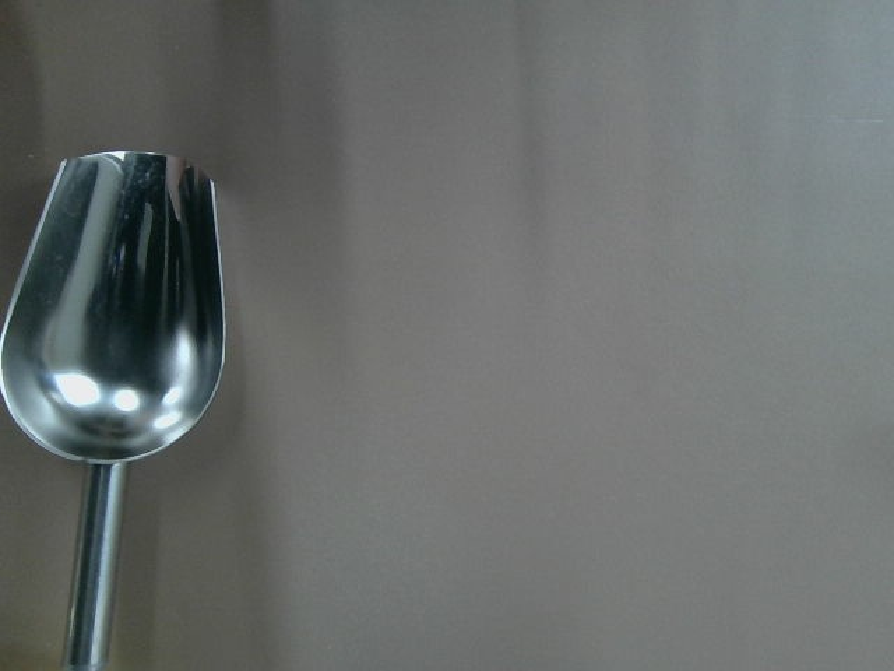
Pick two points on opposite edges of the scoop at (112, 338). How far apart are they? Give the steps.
True span: about 20.2 cm
Endpoints: (112, 153), (112, 599)
Apparent span = 599 - 153 = 446 px
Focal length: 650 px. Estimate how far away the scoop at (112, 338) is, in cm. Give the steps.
Distance from the camera = focal length * true span / apparent span = 650 * 20.2 / 446 = 29.4 cm
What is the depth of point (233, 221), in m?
0.32
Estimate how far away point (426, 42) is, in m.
0.32
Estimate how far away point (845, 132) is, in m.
0.35
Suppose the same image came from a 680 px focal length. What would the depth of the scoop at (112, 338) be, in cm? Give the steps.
Distance from the camera = focal length * true span / apparent span = 680 * 20.2 / 446 = 30.8 cm
